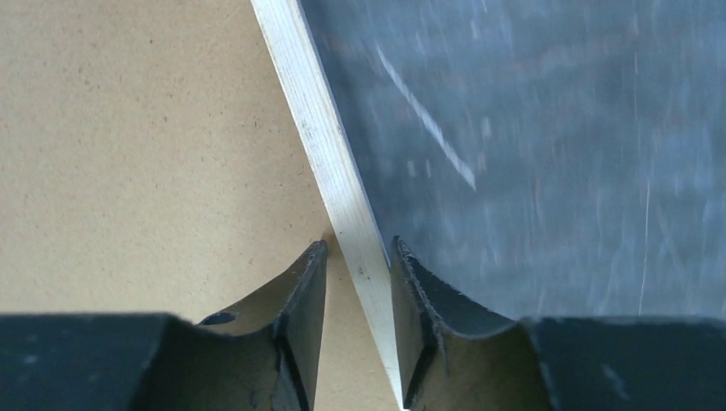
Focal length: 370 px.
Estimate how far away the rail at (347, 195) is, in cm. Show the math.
Real size ~ 1.7 cm
Opposite edges: (324, 204), (363, 190)
Apparent size = sqrt((363 - 324)**2 + (204 - 190)**2) = 41 px
Distance = focal length * real size / apparent size = 370 * 1.7 / 41 = 15.3 cm
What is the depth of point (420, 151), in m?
0.156
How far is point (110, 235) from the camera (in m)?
0.164
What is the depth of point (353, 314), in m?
0.170
